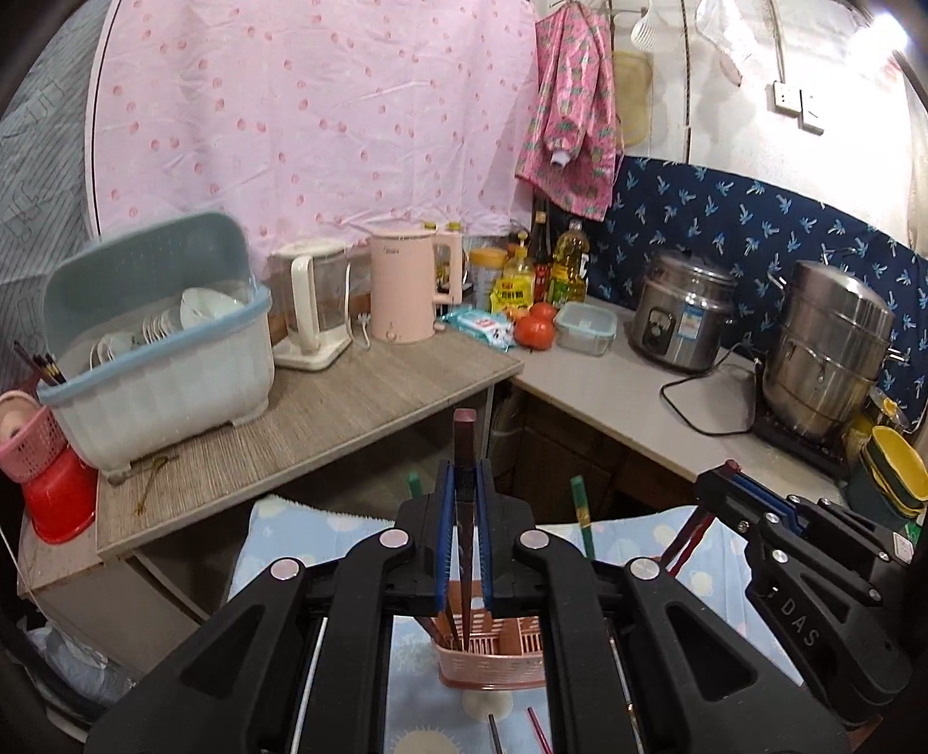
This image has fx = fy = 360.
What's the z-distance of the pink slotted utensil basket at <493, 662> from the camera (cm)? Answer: 19.2 cm
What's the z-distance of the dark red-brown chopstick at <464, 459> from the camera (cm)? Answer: 11.8 cm
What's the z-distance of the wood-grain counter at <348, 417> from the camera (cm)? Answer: 52.6 cm
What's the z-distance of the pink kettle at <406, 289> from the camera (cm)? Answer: 70.2 cm
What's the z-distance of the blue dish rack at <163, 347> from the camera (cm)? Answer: 32.2 cm
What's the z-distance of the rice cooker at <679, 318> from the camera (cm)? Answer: 69.1 cm
